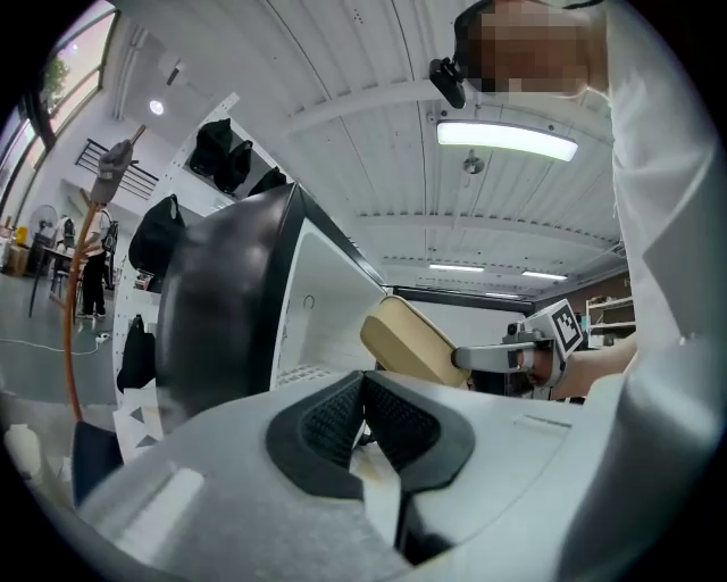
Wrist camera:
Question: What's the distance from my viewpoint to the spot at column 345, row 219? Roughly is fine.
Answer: 296 centimeters or so.

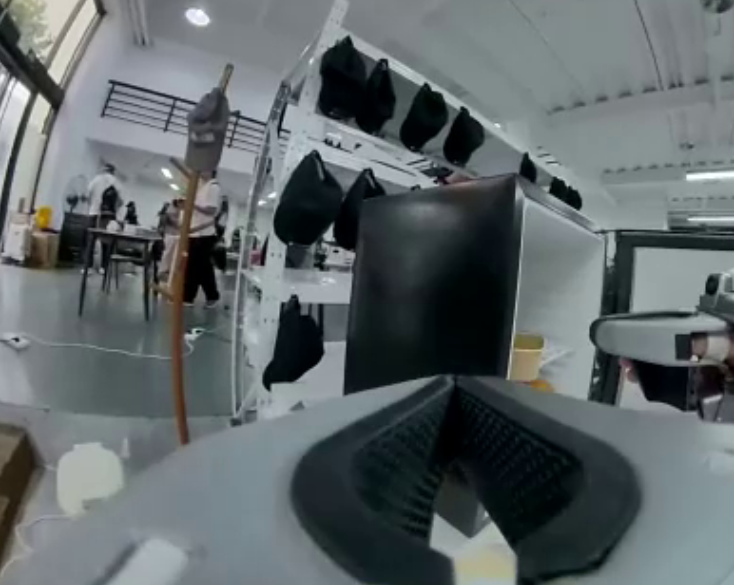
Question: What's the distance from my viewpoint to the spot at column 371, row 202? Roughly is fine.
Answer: 51 centimeters or so.

